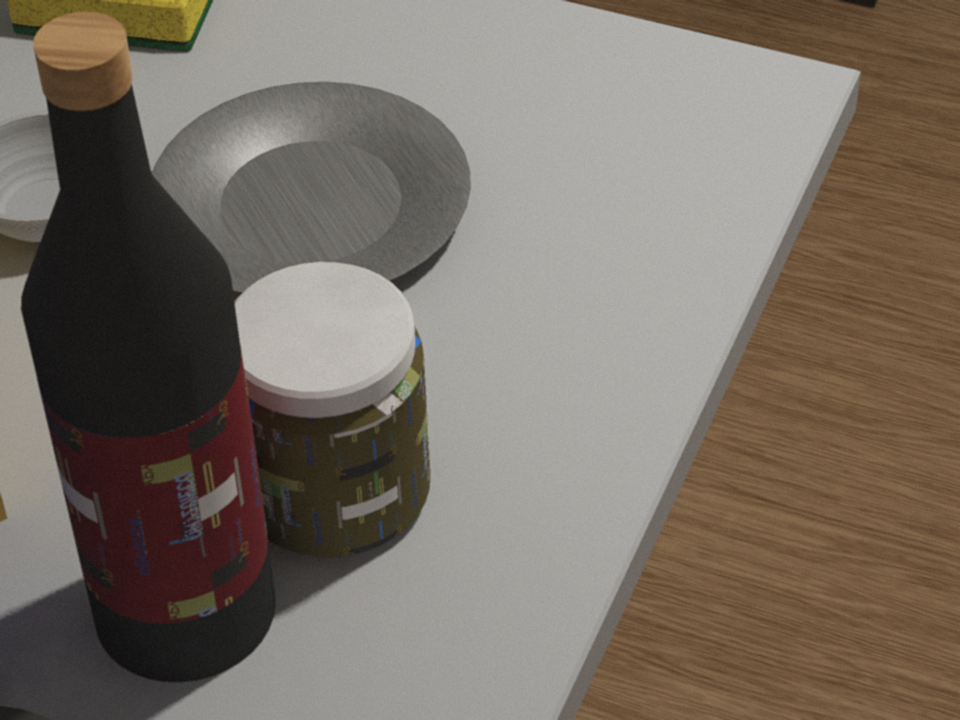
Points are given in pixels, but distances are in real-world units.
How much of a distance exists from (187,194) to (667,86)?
0.26 m

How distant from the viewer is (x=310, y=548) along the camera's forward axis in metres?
0.96

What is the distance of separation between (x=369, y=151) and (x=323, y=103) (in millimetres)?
38

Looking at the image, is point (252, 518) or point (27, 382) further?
point (27, 382)

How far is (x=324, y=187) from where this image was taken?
44.50 inches

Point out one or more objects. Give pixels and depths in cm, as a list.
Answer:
- bottle (142, 382): 80.2 cm
- plate (318, 179): 113.4 cm

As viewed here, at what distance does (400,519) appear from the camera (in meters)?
0.97

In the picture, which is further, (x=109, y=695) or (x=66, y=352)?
(x=109, y=695)

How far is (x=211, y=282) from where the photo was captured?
2.653ft

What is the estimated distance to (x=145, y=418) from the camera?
2.674 feet

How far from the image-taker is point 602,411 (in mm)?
1029

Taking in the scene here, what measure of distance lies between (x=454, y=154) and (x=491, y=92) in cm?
6.8

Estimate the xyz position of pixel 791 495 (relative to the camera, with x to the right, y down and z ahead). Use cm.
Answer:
(26.4, 11.5, 193.1)

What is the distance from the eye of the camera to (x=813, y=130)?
45.62 inches

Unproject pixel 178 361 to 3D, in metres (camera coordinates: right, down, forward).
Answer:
(-0.106, 0.001, 0.802)

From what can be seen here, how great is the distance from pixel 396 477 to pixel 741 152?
0.30 metres

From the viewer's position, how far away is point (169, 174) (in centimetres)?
112.6

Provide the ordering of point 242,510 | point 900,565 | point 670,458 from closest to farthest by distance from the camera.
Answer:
point 242,510, point 670,458, point 900,565
